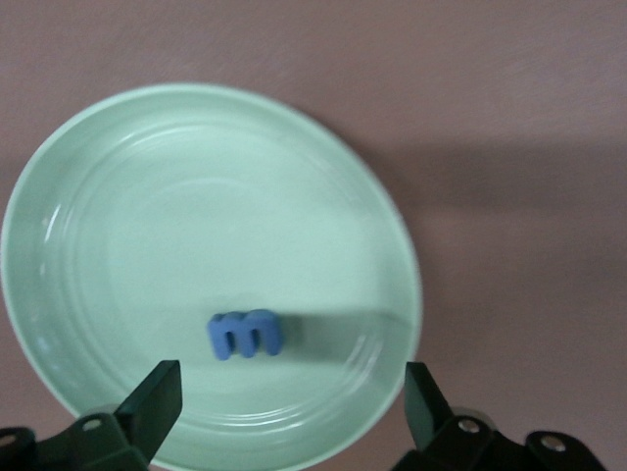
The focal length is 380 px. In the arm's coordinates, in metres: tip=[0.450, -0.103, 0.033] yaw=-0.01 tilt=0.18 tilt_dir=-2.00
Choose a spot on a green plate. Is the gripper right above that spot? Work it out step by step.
Green plate: at (181, 203)
Where the gripper would land: (302, 340)
Gap right in the picture ~ -0.058 m
Gap up in the picture ~ 0.072 m
Picture right, in the arm's axes = (cos(yaw), sin(yaw)) = (cos(-0.01), sin(-0.01)) = (1.000, -0.010)
Picture up, in the arm's axes = (-sin(yaw), cos(yaw)) = (0.010, 1.000)
Move = gap right * picture right + gap up * picture up = -0.058 * (1.000, -0.010) + 0.072 * (0.010, 1.000) = (-0.057, 0.073) m
New position = tip + move = (0.450, -0.103) + (-0.057, 0.073) = (0.393, -0.030) m
Length of the move = sqrt((-0.057)**2 + 0.073**2) = 0.093 m
Lined up (within 0.02 m)? 0.093 >= 0.02, so no
